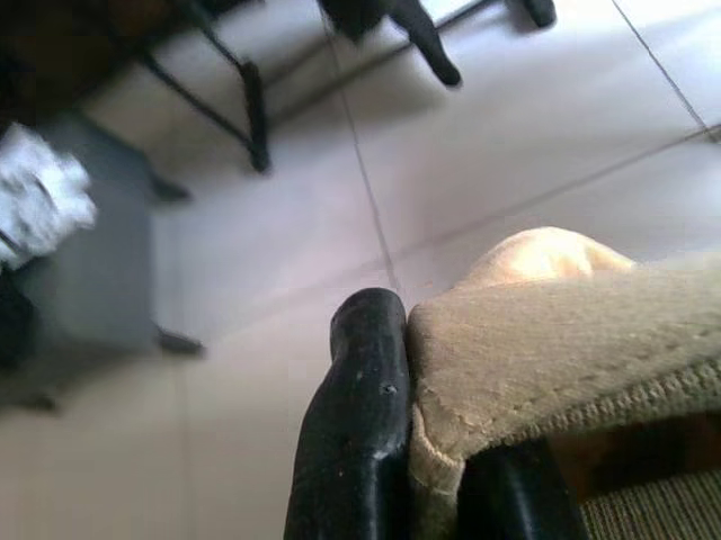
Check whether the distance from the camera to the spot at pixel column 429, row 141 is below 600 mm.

Nope

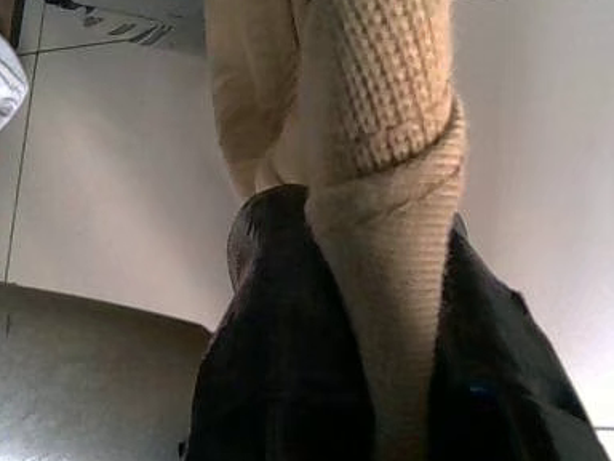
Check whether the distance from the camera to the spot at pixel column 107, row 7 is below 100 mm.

Nope

